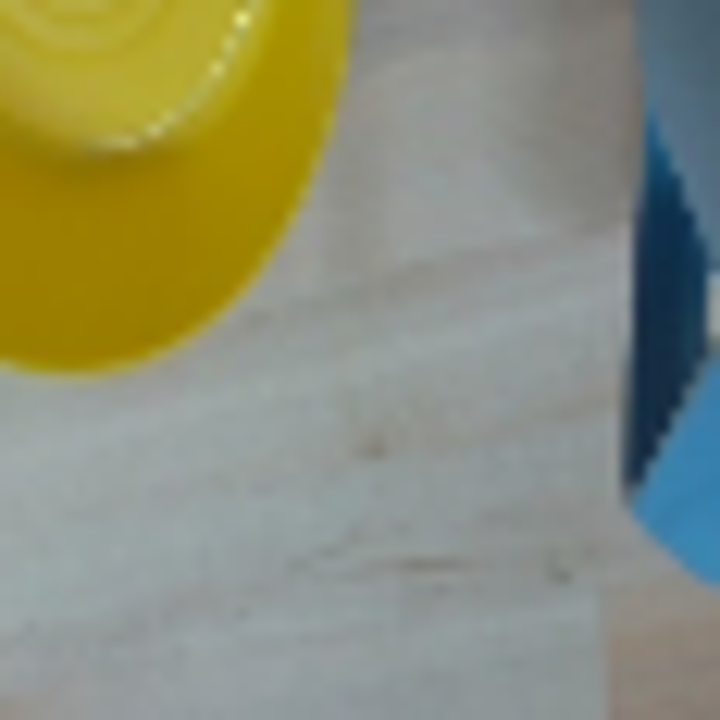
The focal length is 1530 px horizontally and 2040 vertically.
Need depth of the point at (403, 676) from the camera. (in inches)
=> ~15.5 in.
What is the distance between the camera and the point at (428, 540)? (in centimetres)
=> ~38.2 cm.
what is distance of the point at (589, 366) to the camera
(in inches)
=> ~14.6 in.
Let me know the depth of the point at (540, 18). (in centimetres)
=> ~34.5 cm.
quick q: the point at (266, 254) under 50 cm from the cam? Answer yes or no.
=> Yes.
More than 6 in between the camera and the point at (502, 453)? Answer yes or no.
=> Yes.
